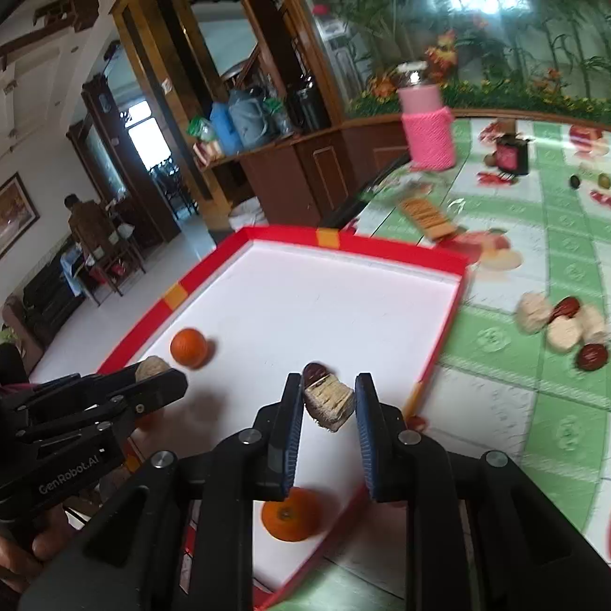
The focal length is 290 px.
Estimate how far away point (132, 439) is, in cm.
18.6
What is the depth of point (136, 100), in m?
3.134
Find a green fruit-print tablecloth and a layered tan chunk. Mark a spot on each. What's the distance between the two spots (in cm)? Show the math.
Green fruit-print tablecloth: pixel (566, 395), depth ≈ 12.8 cm
Layered tan chunk: pixel (328, 403), depth ≈ 10.9 cm
Offset in the image plane ≈ 14.8 cm
Depth offset = 12.8 - 10.9 = 1.9 cm
Straight-line distance = √(offset in the image plane² + depth offset²) = √(14.8² + 1.9²) = 14.9 cm
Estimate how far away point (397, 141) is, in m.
1.130
